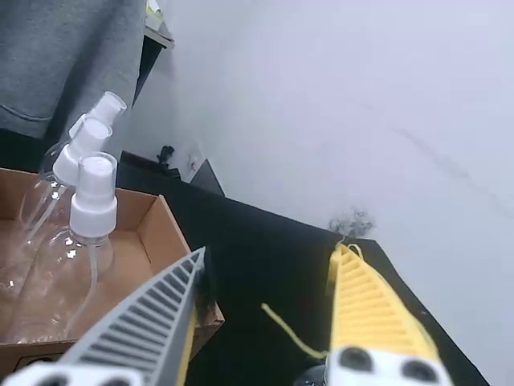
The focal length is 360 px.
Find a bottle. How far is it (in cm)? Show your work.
Pixel: (74, 259)
Endpoints: (43, 241), (108, 273)
Apparent size = sqrt((108 - 43)^2 + (273 - 241)^2) = 72 px
Physical size ≈ 4.2 cm
Depth = focal length * physical size / apparent size = 360 * 4.2 / 72 = 21.0 cm
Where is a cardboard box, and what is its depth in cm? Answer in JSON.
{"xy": [147, 239], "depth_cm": 38.0}
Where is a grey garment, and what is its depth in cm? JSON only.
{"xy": [68, 51], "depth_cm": 52.3}
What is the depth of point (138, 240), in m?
0.39
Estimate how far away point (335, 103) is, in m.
1.07
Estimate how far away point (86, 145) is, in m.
0.23
